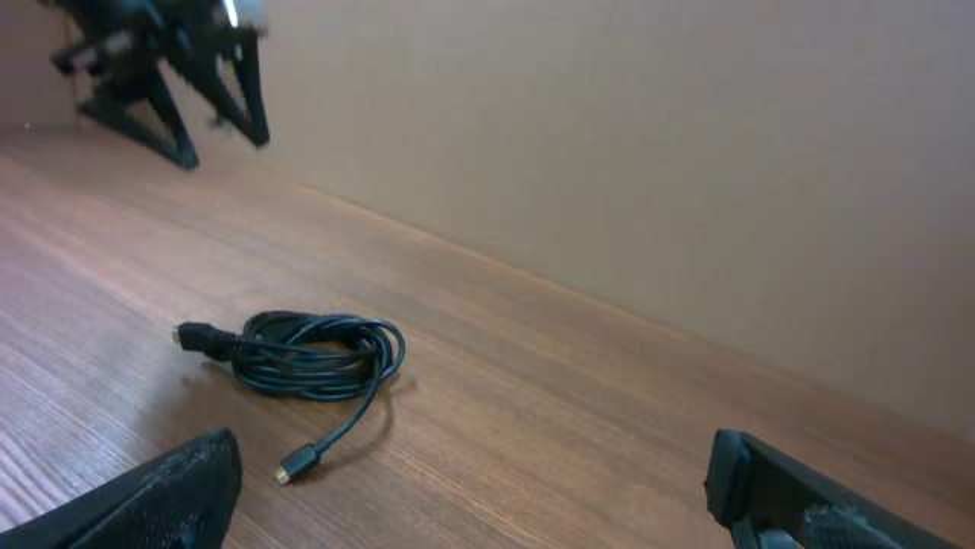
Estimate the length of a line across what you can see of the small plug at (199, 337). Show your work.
Physical size ≈ 4.4 cm
Edges: (173, 329), (230, 348)
Size in the image = √((230 - 173)² + (348 - 329)²) = 60 px
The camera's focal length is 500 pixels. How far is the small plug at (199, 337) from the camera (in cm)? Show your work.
Distance = focal length × physical size / size in the image = 500 × 4.4 / 60 = 36.7 cm
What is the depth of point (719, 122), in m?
0.525
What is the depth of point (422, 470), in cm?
33.3
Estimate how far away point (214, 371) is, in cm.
37.6
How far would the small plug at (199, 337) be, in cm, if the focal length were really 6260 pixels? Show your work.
Distance = focal length × physical size / size in the image = 6260 × 4.4 / 60 = 459.1 cm
